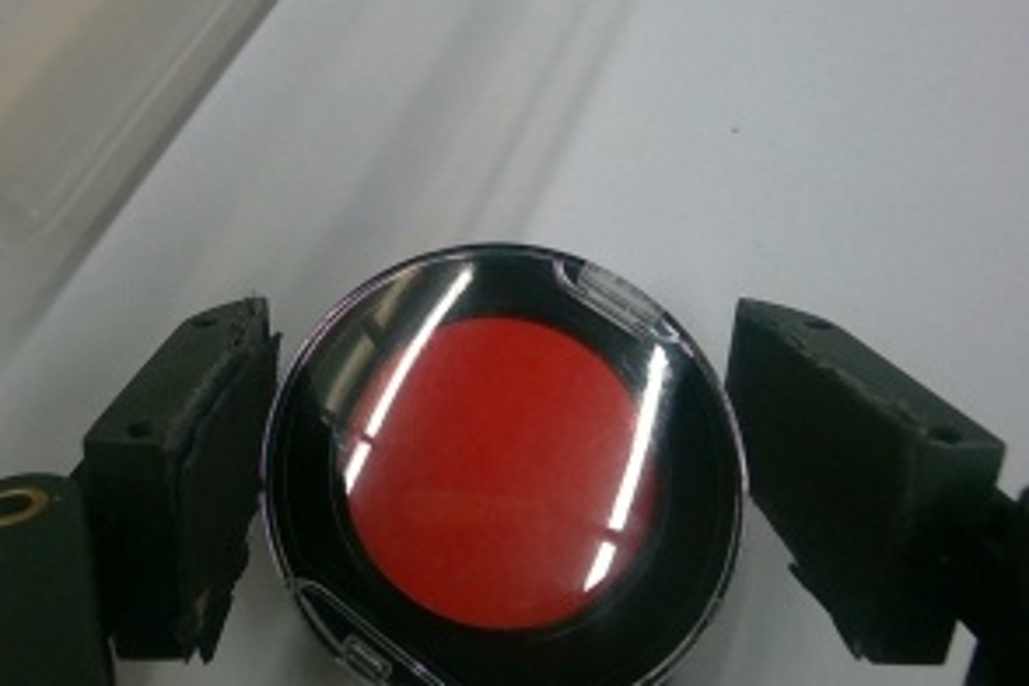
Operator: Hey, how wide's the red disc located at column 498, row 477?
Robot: 3.3 centimeters.
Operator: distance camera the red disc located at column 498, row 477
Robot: 8.2 centimeters.
